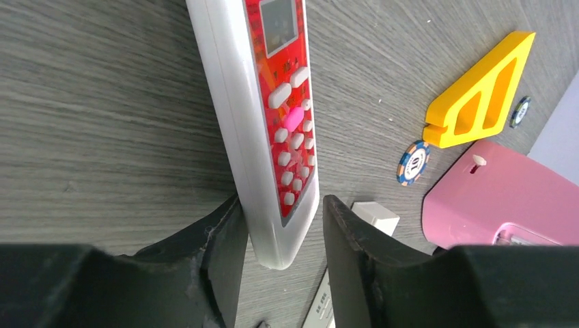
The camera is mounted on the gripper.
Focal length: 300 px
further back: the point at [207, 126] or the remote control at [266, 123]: The point at [207, 126]
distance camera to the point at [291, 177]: 124 mm
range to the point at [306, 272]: 220 mm
